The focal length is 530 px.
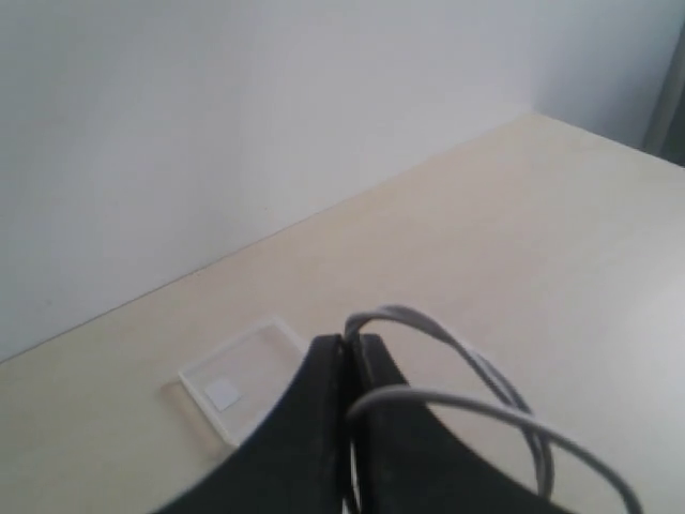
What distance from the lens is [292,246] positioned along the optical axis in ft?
2.143

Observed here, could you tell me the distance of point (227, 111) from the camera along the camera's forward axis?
53.8cm

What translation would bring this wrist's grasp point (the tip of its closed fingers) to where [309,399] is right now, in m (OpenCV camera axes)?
(-0.007, -0.004, -0.033)

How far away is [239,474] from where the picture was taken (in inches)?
2.62

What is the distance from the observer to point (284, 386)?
0.491 m

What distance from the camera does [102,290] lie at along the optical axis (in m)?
0.551

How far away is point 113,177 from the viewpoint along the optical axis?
0.496 meters

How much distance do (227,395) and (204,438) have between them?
0.043m

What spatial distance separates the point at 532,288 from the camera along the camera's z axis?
58.7 cm

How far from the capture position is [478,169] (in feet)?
2.570

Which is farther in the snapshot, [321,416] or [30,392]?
[30,392]

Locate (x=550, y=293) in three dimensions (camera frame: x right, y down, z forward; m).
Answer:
(0.230, 0.067, 0.579)

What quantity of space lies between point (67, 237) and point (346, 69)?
1.128ft

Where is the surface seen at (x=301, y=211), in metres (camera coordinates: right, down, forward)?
(-0.051, -0.027, 0.680)

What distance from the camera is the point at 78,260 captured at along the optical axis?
516 mm

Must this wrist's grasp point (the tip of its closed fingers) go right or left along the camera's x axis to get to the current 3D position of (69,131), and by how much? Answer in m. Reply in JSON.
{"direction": "left", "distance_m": 0.232}

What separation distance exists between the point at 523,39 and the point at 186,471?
0.731 metres

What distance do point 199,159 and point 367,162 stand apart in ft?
0.817

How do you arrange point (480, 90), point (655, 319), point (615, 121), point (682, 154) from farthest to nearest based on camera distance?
1. point (682, 154)
2. point (615, 121)
3. point (480, 90)
4. point (655, 319)

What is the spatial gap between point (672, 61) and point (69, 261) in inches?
50.92

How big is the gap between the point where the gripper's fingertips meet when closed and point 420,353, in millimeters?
416

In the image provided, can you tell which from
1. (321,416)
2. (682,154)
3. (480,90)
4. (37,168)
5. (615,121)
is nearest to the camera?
(321,416)

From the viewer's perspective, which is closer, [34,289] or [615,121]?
[34,289]

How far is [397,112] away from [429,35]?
102 millimetres

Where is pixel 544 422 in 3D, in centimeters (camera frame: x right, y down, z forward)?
(17.6, 16.4, 45.9)

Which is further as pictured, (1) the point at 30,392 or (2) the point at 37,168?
(1) the point at 30,392

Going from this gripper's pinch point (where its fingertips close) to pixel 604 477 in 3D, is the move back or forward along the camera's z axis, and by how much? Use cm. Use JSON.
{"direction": "forward", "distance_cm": 30.0}
